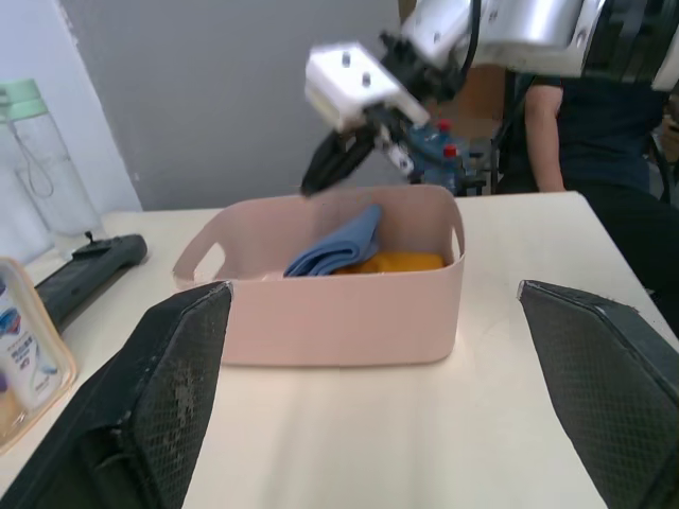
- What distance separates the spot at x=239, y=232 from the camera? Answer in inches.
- 18.3 inches
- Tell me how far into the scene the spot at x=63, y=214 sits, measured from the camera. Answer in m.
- 0.601 meters
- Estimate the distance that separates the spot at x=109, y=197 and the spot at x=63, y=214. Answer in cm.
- 21.3 centimeters
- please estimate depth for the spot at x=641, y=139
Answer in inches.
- 40.4 inches
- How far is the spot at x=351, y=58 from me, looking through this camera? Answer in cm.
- 26.5 centimeters
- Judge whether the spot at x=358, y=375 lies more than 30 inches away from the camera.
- no
